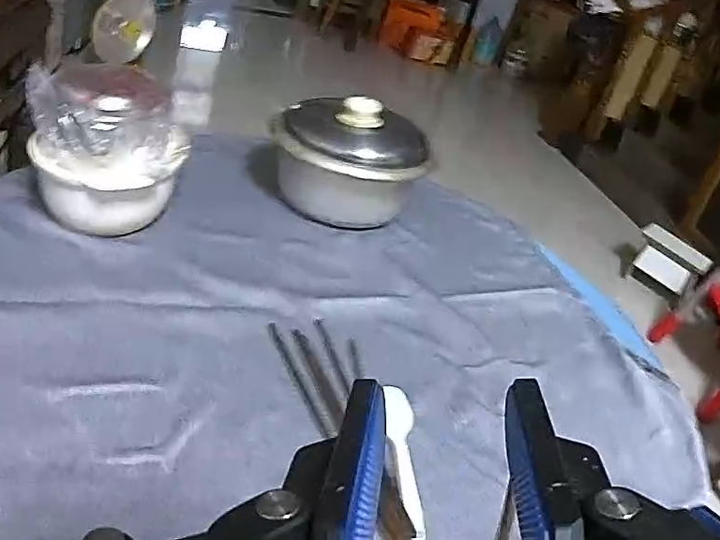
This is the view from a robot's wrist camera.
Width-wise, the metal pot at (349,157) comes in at 195 mm.
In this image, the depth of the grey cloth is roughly 382 mm.
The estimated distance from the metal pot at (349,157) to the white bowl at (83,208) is 310 mm.
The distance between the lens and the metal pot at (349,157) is 667 mm.
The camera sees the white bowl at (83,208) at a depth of 508 mm.
